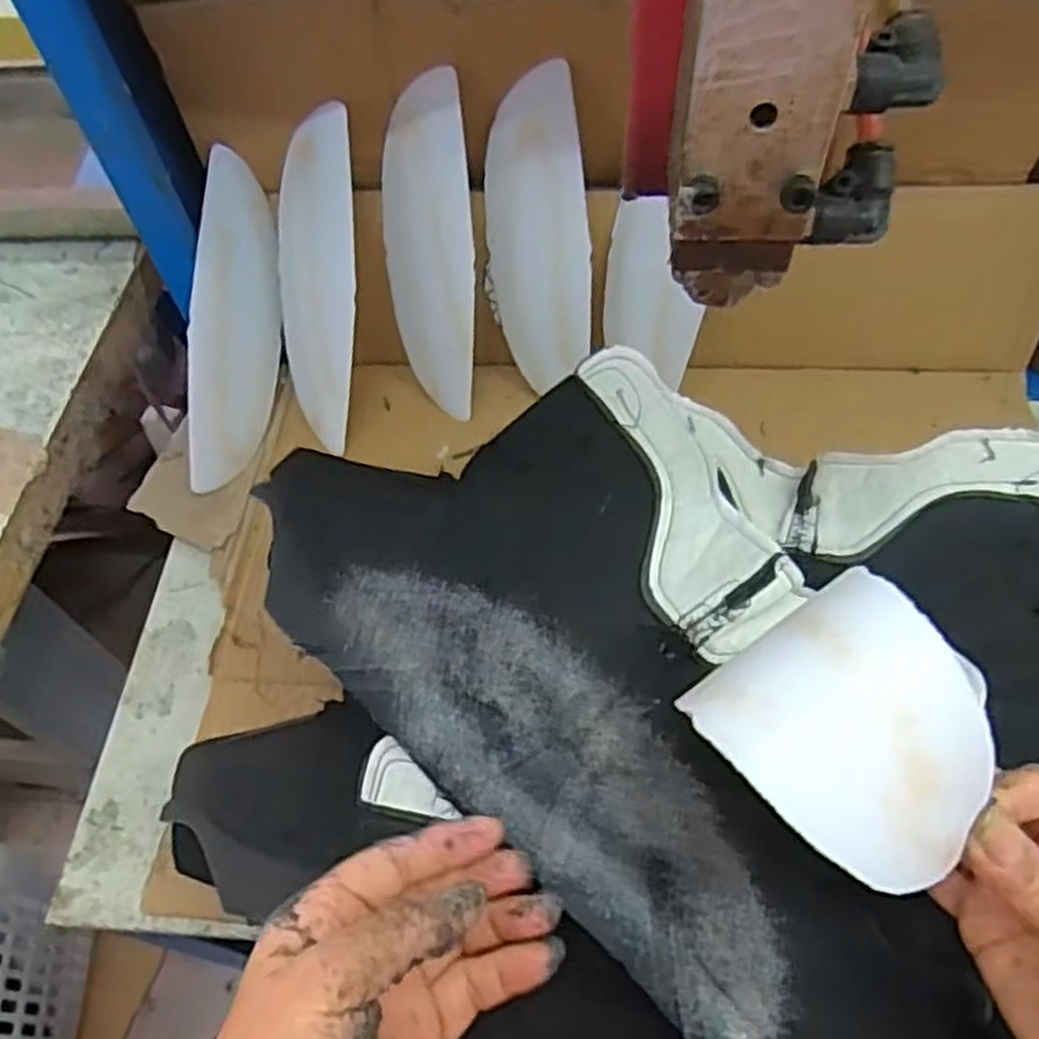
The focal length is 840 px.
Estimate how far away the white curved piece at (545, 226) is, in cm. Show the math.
Edges: (532, 68), (547, 391)
Real size ≈ 21.1 cm
Apparent size = √((547 − 532)² + (391 − 68)²) = 323 px
Depth = focal length × real size ÷ apparent size = 840 × 21.1 ÷ 323 = 54.9 cm
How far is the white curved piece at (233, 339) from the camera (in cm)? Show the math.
Edges: (221, 143), (214, 491)
Real size ≈ 23.7 cm
Apparent size = √((221 − 214)² + (491 − 143)²) = 348 px
Depth = focal length × real size ÷ apparent size = 840 × 23.7 ÷ 348 = 57.2 cm
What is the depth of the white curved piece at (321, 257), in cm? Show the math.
Edges: (323, 104), (323, 449)
Real size ≈ 23.4 cm
Apparent size = 449 − 104 = 345 px
Depth = focal length × real size ÷ apparent size = 840 × 23.4 ÷ 345 = 57.0 cm
